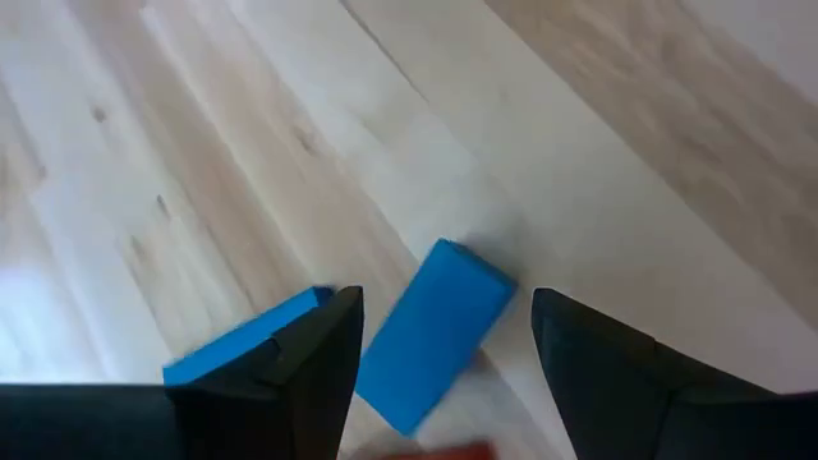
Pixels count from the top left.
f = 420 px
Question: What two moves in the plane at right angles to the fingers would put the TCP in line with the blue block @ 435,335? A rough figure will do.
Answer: Left 0 cm, then down 2 cm

